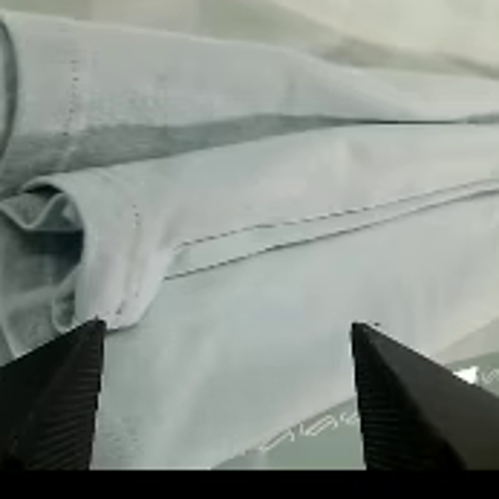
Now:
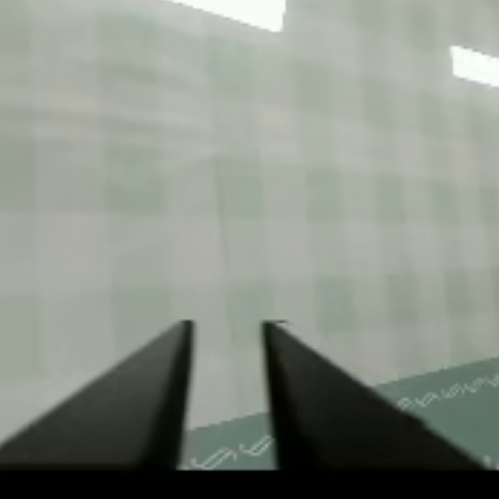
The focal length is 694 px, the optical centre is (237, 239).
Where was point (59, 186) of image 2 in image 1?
[121, 41]
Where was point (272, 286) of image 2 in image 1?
[345, 236]
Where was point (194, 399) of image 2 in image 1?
[215, 374]
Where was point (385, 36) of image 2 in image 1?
out of view
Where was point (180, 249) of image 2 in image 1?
[257, 170]
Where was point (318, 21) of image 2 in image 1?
out of view
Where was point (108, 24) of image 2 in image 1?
out of view
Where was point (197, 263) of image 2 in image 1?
[271, 194]
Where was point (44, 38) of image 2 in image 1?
out of view
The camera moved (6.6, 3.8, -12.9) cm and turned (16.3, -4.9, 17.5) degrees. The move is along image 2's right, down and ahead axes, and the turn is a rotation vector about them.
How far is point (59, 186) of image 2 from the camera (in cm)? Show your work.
Match in image 1: (121, 41)
Lens distortion: small
Corrected for the turn = (121, 41) rotated by (-16.3, 4.9, -17.5) degrees = (161, 275)
Shift in x = 161 - 59 = 102 px
Pixels from centre = 161 - 237 = -76 px
Depth = (focal length × move right - pixels from centre × move ahead) / shift = (694 × 6.6 - (-76) × (-12.9)) / 102 = (4580.4 - 980.4) / 102 = 3600 / 102 = 35.3 cm
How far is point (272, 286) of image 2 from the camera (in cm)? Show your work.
Match in image 1: (345, 236)
Lens distortion: small
Corrected for the turn = (345, 236) rotated by (-16.3, 4.9, -17.5) degrees = (436, 393)
Shift in x = 436 - 272 = 164 px
Pixels from centre = 436 - 237 = 199 px
Depth = (focal length × move right - pixels from centre × move ahead) / shift = (694 × 6.6 - 199 × (-12.9)) / 164 = (4580.4 - (-2567.1)) / 164 = 7147.5 / 164 = 43.6 cm
